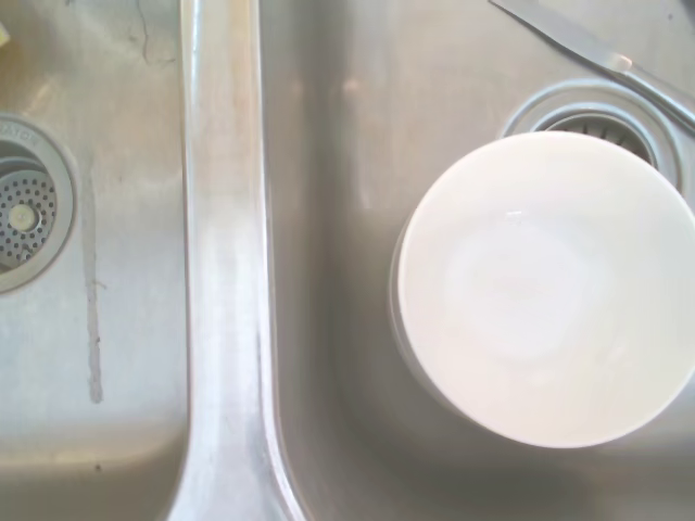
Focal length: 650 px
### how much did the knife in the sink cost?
can't tell from the photo

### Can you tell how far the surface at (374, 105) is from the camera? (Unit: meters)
Around 0.449 m.

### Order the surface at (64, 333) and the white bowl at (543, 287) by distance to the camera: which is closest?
The white bowl at (543, 287).

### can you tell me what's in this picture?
it's a top-down view of a double stainless steel sink, with a white bowl and a knife on the right side and a drain strainer on the left.

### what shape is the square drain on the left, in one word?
round

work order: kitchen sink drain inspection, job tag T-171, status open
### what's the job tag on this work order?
the job tag is T-171.

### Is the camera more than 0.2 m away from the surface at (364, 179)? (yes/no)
Yes.

